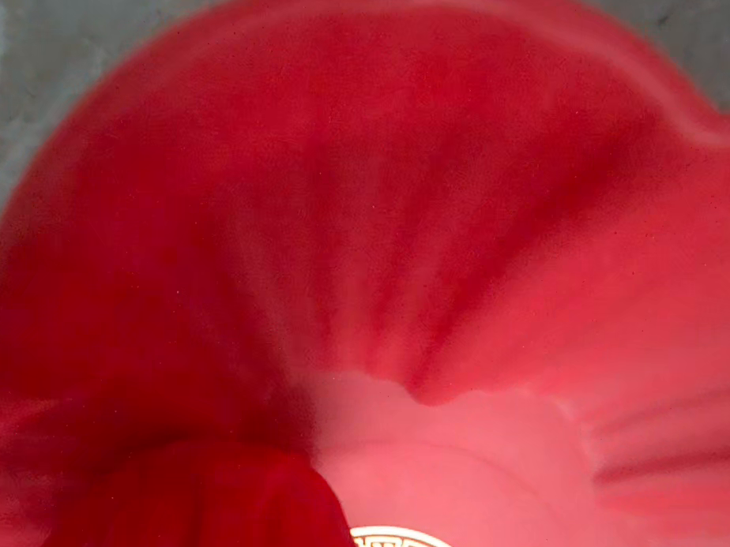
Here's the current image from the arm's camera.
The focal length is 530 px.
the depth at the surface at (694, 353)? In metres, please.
0.116 m.
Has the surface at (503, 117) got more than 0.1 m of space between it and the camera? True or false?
False.
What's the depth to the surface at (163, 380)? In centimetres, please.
9.1 cm.
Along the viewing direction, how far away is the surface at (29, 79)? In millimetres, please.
93 mm.
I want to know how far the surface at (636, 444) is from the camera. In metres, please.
0.136 m.
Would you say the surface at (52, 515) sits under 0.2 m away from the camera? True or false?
True.
